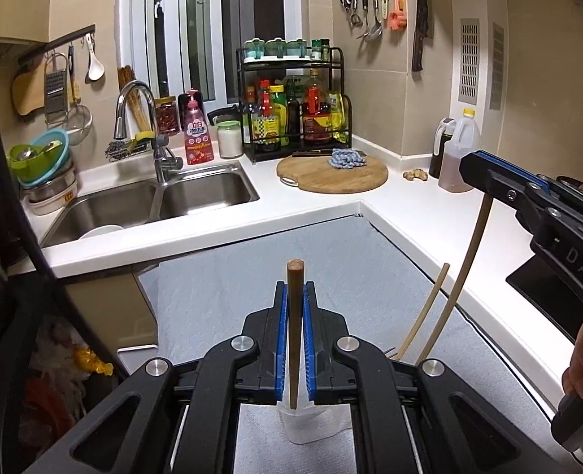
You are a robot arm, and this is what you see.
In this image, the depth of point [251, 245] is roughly 61.1 cm.
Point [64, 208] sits 74.1 cm from the camera.
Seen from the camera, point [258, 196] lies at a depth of 72.7 cm.
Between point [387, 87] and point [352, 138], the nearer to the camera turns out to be point [387, 87].
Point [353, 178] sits 75.5 cm from the camera.
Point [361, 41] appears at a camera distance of 77.3 cm.
